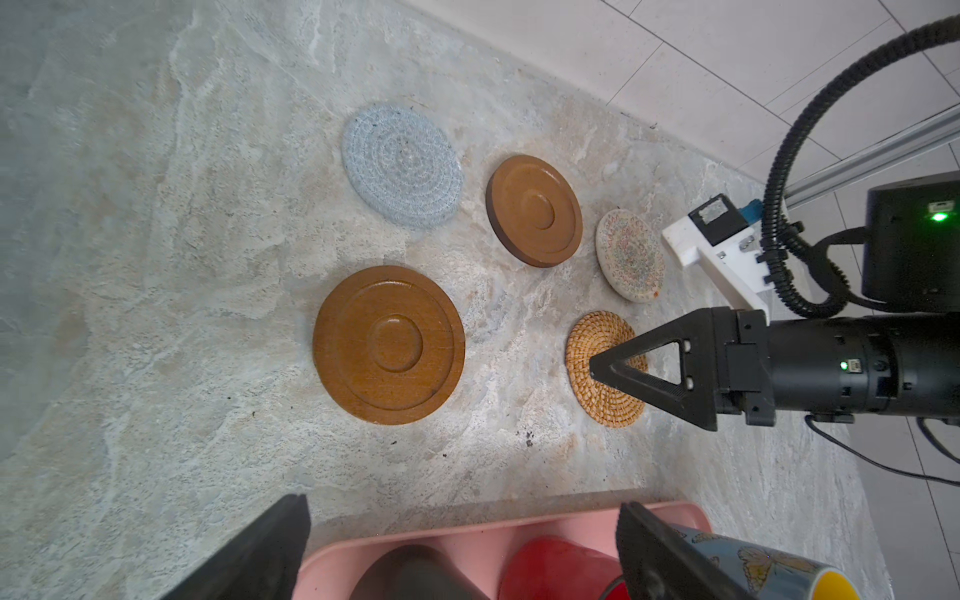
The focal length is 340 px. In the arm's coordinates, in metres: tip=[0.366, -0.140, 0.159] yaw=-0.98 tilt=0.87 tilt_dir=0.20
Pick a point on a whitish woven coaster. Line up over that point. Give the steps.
Whitish woven coaster: pixel (629, 254)
Where the gripper would land: (365, 469)
Offset right in the image ≈ 0.273 m
Offset up in the image ≈ 0.203 m
Image right, in the arm's axes = (cos(yaw), sin(yaw)) = (cos(-0.98), sin(-0.98)) = (0.557, -0.830)
Image up, in the arm's axes = (-sin(yaw), cos(yaw)) = (0.830, 0.557)
Move = offset right × image right + offset up × image up = 0.273 × (0.557, -0.830) + 0.203 × (0.830, 0.557) = (0.321, -0.114) m
Target = tip + move = (0.366, -0.140) + (0.321, -0.114) = (0.687, -0.254) m
Distance to move = √(0.321² + (-0.114)²) = 0.341 m
Lined up to begin with (within 0.02 m)? 0.341 ≥ 0.02, so no
